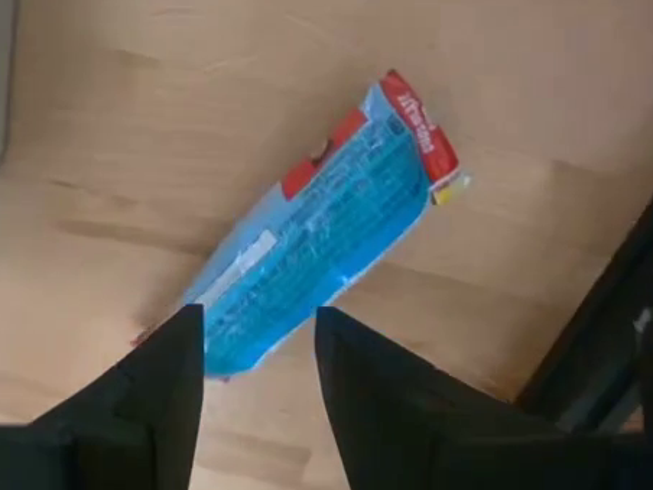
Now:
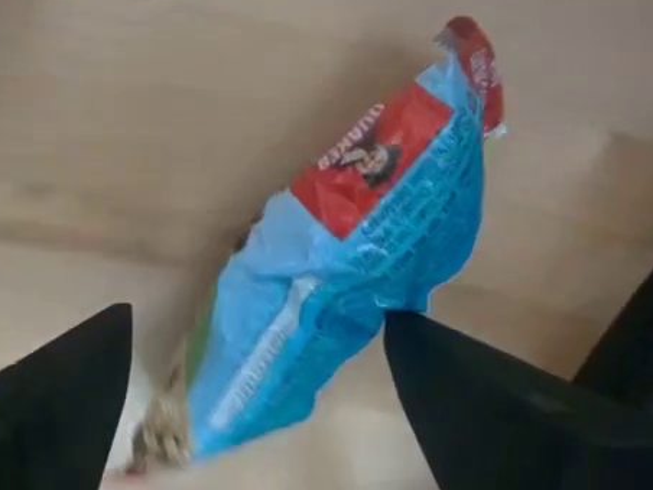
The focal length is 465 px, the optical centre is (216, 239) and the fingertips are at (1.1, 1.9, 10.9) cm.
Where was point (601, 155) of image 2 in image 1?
[549, 179]
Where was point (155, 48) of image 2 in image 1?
[206, 105]
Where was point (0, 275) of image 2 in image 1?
[96, 260]
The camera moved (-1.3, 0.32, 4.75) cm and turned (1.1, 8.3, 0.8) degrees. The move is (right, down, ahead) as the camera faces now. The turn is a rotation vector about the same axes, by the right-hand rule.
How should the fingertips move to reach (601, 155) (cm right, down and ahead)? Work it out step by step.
Match in image 1: (549, 179)
Lens distortion: small
Without the rotation = (549, 179) rotated by (-1.1, -8.3, -0.8) degrees = (455, 189)
Shift in x = 455 - 601 = -146 px
Pixels from centre = 455 - 216 = 239 px
Depth = (focal length · move right - pixels from centre · move ahead) / shift = (465 · (-1.3) - 239 · 4.75) / (-146) = (-604.5 - 1135.25) / (-146) = -1739.75 / (-146) = 11.9 cm
Right of the camera ≈ 10.1 cm
Down from the camera ≈ -2.2 cm
Offset = (right, down, depth) - fingertips = (10.1, -2.2, 11.9) - (1.1, 1.9, 10.9) = (9.0, -4.1, 1.0) cm
Between the fingers? no
